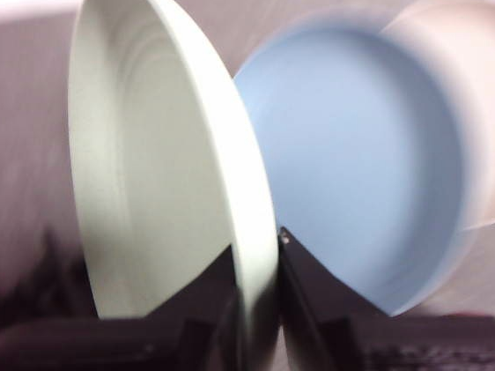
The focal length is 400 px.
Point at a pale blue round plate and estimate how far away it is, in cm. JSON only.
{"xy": [356, 124], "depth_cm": 26.7}
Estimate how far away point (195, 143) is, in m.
0.163
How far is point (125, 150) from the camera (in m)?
0.222
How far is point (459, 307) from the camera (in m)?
0.346
